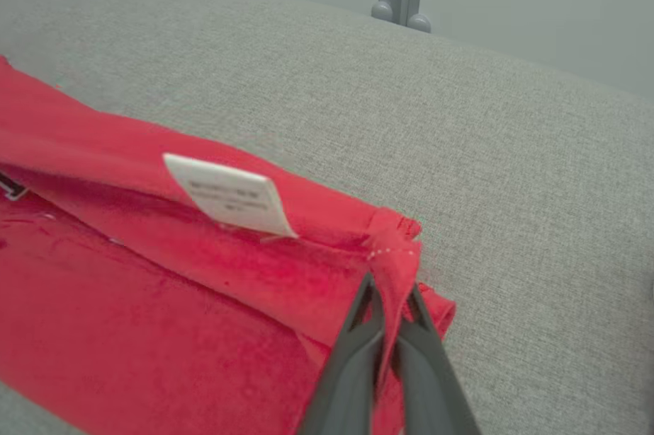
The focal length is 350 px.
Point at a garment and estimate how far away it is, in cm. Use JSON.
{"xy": [151, 316], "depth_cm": 16.2}
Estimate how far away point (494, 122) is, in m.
0.245
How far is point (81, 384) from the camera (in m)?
0.148
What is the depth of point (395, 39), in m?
0.300
